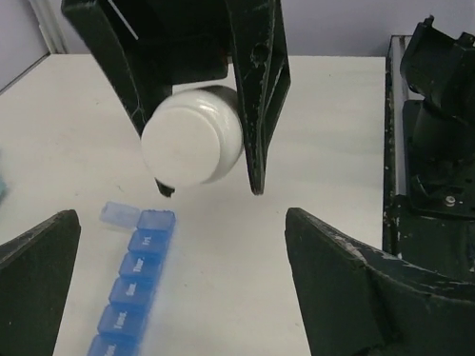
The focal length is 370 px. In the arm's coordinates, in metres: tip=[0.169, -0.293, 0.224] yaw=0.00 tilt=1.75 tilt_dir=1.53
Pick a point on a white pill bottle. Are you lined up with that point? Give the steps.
White pill bottle: pixel (192, 135)
Where the gripper would land if lowered vertically: below the picture
Error right in the picture ~ 0.008 m
Error up in the picture ~ 0.036 m
Picture right, in the arm's axes = (cos(yaw), sin(yaw)) = (cos(0.00), sin(0.00)) = (1.000, 0.000)
Picture up, in the arm's axes = (-sin(yaw), cos(yaw)) = (0.000, 1.000)
Move = error right * picture right + error up * picture up = 0.008 * (1.000, 0.000) + 0.036 * (0.000, 1.000) = (0.008, 0.036) m
New position = tip + move = (0.169, -0.293) + (0.008, 0.036) = (0.177, -0.257) m
Length of the move = sqrt(0.008**2 + 0.036**2) = 0.037 m
Lined up (within 0.02 m)? 0.037 >= 0.02, so no
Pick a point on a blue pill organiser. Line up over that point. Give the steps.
Blue pill organiser: pixel (114, 347)
Where the gripper would land if lowered vertically: below the picture
Error right in the picture ~ -0.096 m
Error up in the picture ~ 0.037 m
Picture right, in the arm's axes = (cos(yaw), sin(yaw)) = (cos(0.00), sin(0.00)) = (1.000, 0.000)
Picture up, in the arm's axes = (-sin(yaw), cos(yaw)) = (0.000, 1.000)
Move = error right * picture right + error up * picture up = -0.096 * (1.000, 0.000) + 0.037 * (0.000, 1.000) = (-0.096, 0.037) m
New position = tip + move = (0.169, -0.293) + (-0.096, 0.037) = (0.073, -0.256) m
Length of the move = sqrt((-0.096)**2 + 0.037**2) = 0.103 m
Already lined up (within 0.02 m)? 0.103 >= 0.02, so no
